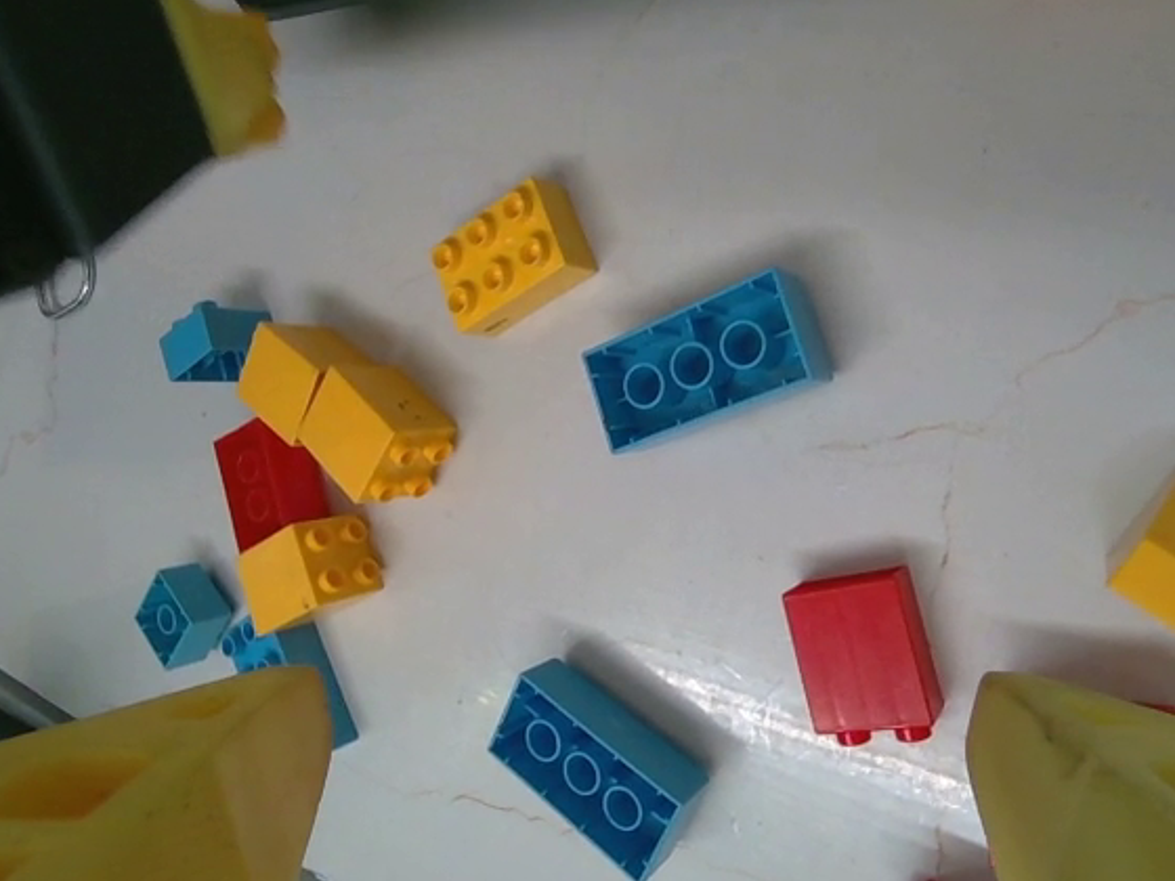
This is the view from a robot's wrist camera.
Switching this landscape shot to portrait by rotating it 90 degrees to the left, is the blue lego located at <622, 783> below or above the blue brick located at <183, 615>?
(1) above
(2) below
1
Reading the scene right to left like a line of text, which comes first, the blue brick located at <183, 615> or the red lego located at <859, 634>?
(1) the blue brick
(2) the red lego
2
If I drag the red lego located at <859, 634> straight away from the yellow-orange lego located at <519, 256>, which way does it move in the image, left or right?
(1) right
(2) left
1
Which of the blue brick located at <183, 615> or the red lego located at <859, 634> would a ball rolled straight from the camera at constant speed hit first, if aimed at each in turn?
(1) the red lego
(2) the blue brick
1
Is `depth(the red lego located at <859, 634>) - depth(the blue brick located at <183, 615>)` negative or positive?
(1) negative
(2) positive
1
